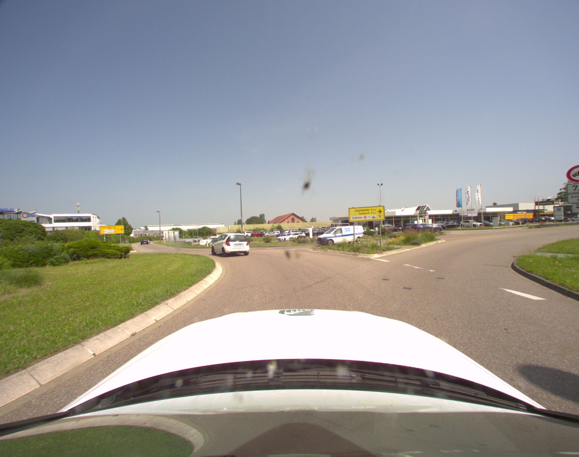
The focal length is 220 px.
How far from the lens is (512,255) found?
10791 millimetres

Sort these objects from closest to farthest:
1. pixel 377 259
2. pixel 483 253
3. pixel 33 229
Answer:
pixel 377 259 → pixel 483 253 → pixel 33 229

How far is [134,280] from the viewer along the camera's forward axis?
629cm

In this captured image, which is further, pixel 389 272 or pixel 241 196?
pixel 241 196

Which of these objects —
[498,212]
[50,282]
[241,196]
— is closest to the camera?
[50,282]

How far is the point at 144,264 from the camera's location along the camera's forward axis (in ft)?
32.5

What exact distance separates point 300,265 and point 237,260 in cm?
407

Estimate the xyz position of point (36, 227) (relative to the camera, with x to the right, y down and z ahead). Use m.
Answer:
(-39.32, 0.00, 33.18)

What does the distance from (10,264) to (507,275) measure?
49.5 feet

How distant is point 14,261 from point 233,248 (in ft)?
28.2

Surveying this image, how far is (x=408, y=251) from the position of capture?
13.5 meters

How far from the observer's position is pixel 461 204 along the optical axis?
1638 inches

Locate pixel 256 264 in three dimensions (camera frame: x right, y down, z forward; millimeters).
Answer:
(-1678, 1703, 9871)

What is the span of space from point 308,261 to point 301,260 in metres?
0.46

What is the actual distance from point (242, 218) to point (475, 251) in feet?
70.9

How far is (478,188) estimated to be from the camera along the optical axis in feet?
126

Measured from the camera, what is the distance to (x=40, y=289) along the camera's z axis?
521cm

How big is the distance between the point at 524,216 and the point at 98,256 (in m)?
102

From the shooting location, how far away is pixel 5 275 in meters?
5.48

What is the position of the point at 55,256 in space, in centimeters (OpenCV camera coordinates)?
(-1231, 150, 1121)

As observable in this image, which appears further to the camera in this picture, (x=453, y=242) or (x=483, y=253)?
(x=453, y=242)

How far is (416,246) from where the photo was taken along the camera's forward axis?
1673cm

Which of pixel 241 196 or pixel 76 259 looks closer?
pixel 76 259
